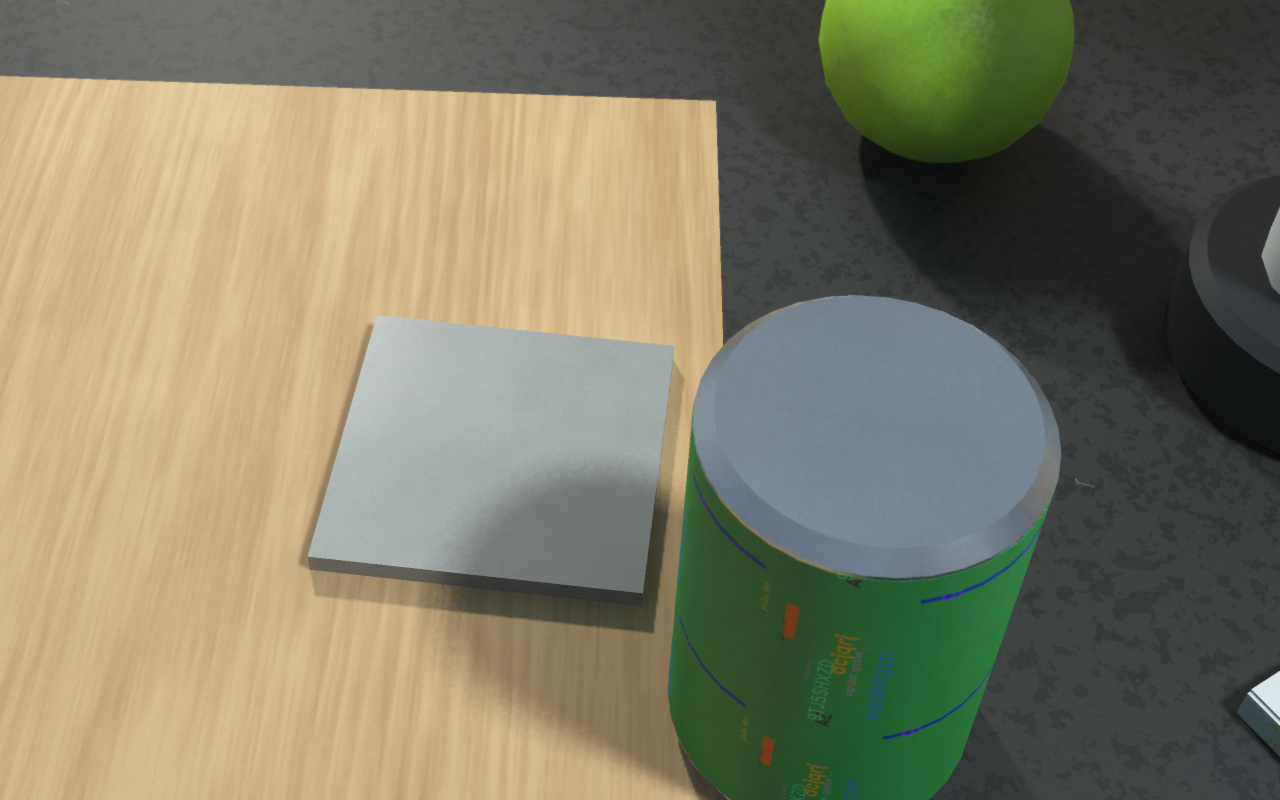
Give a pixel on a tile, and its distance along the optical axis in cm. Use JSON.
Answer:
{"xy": [499, 461], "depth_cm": 46.9}

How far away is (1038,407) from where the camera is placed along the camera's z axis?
0.350 metres

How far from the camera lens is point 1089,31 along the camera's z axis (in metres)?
0.614

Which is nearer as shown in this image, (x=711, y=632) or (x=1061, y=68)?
(x=711, y=632)

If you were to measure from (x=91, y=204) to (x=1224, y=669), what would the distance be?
35.6 centimetres

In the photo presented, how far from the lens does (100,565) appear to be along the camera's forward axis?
449 mm

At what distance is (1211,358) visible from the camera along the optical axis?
1.593ft

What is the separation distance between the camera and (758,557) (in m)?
0.336

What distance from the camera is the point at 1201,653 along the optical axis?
44.4 centimetres

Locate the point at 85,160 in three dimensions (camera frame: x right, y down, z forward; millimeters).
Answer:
(-175, -76, 551)

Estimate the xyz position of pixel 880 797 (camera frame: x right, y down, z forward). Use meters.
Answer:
(0.054, 0.090, 0.393)

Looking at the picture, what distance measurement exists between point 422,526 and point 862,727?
0.140 metres

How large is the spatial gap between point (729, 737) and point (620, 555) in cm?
7.5

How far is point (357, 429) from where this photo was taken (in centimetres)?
47.5

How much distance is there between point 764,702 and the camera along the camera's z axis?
369mm

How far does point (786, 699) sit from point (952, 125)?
226 mm

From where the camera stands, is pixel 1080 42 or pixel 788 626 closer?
pixel 788 626

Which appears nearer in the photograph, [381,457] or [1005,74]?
[381,457]
